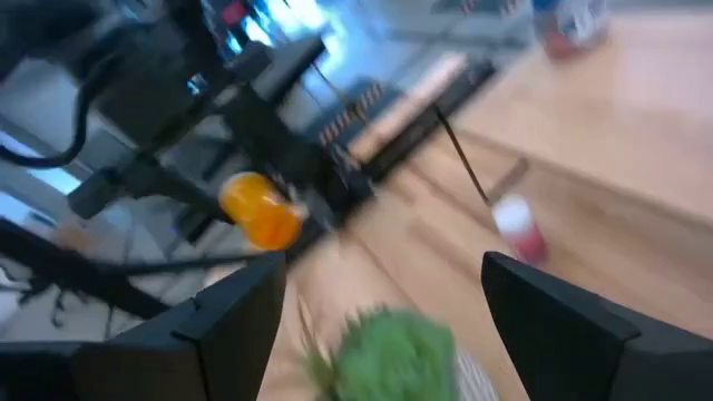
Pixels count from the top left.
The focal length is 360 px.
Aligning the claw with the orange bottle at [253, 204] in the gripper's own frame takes 8.9 cm to the left and 4.5 cm down.
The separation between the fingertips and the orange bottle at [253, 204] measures 19.5 cm.
